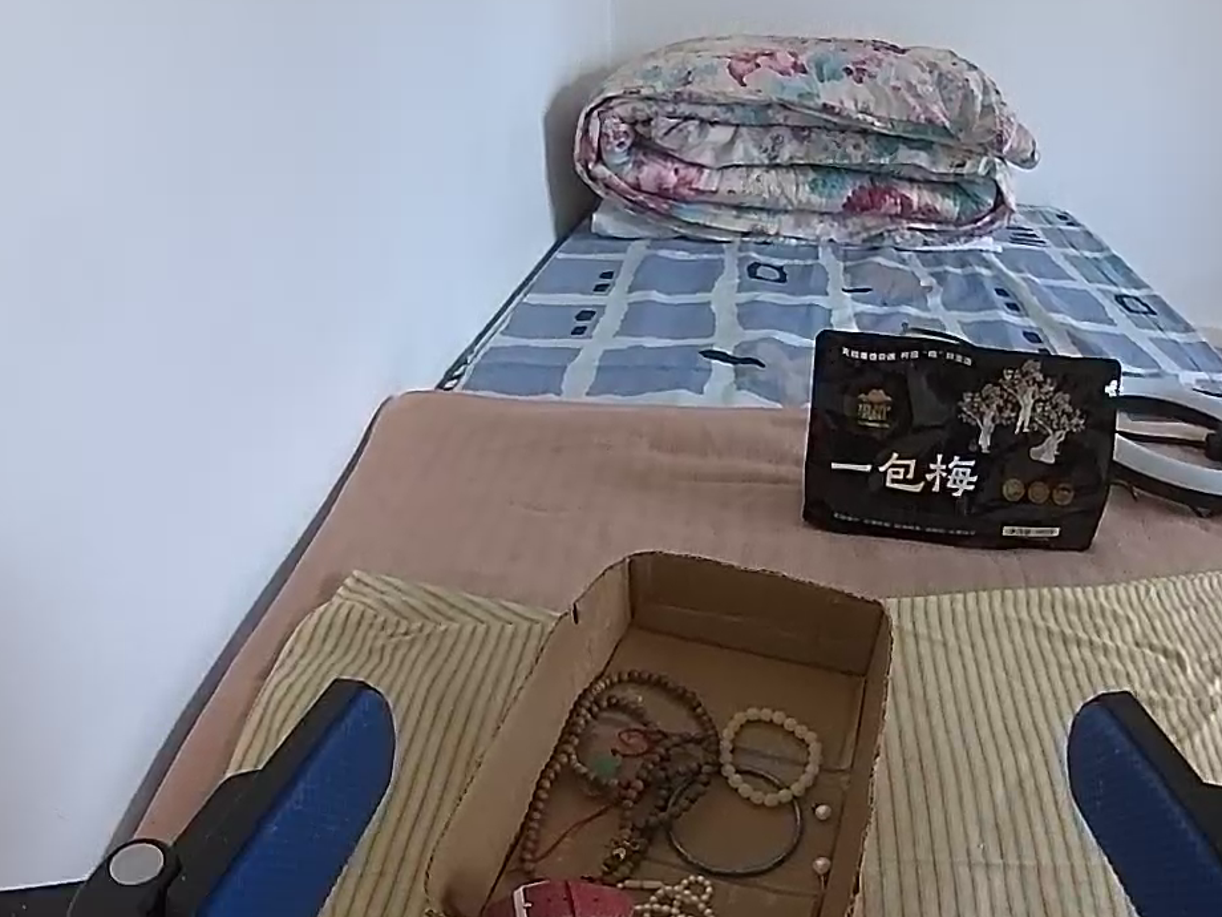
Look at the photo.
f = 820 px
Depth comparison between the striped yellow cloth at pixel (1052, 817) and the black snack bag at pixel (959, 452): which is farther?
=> The black snack bag is more distant.
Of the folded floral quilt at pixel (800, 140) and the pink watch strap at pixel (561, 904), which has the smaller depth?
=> Looks like the pink watch strap.
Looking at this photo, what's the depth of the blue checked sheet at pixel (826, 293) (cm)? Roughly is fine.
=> Looks like 110 cm.
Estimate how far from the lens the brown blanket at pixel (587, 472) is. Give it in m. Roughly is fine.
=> The camera is 0.68 m from the brown blanket at pixel (587, 472).
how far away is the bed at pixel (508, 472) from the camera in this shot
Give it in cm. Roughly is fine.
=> Estimated at 67 cm.
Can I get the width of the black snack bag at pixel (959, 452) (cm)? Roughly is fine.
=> Best guess: 15 cm.
